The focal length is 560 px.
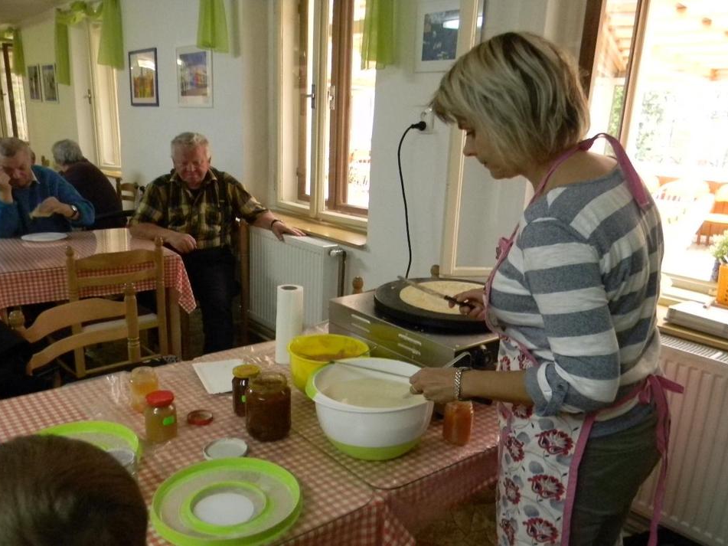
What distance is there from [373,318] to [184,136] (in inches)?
75.0

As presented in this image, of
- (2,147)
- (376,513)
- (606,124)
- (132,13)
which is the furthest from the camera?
(132,13)

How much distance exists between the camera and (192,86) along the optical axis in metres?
3.57

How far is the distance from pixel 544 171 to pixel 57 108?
609cm

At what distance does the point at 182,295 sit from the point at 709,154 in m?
2.11

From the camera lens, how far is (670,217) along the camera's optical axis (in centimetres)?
197

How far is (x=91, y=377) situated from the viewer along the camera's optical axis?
203 cm

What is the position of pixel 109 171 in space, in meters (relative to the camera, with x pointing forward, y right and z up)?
(5.25, -2.40, 0.96)

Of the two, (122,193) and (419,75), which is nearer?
(419,75)

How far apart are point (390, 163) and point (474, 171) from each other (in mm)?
717

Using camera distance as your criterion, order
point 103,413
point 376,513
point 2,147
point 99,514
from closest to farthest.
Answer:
1. point 99,514
2. point 376,513
3. point 103,413
4. point 2,147

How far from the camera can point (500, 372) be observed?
0.86 meters

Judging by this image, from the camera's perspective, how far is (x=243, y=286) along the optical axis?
3.12 m

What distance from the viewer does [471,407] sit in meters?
1.08

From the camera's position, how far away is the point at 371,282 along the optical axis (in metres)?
2.66

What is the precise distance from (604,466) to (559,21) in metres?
1.45

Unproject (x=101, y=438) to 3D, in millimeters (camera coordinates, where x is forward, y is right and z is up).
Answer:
(981, -463, -292)

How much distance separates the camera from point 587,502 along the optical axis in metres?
0.88

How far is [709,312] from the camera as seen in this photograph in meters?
1.62

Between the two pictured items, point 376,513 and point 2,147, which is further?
point 2,147

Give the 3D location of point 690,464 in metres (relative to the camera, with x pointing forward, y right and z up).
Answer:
(1.60, 0.93, -0.54)

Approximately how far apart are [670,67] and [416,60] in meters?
0.93

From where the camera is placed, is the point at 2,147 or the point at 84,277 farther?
the point at 2,147
